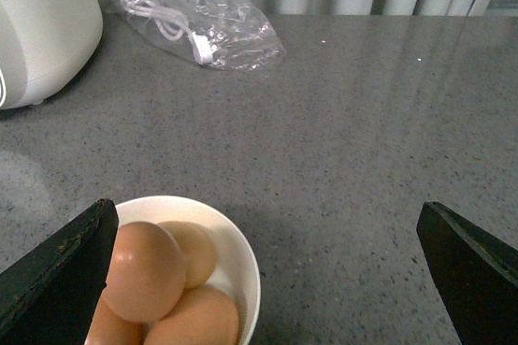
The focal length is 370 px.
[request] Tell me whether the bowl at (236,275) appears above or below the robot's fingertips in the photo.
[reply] below
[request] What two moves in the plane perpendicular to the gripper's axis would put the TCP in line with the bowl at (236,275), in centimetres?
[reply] 0.5 cm to the left and 11.5 cm down
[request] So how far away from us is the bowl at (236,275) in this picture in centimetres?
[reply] 21.8 cm
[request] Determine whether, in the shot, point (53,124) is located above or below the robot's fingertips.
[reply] above
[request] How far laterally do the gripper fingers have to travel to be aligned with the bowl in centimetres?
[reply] 0.5 cm to the left
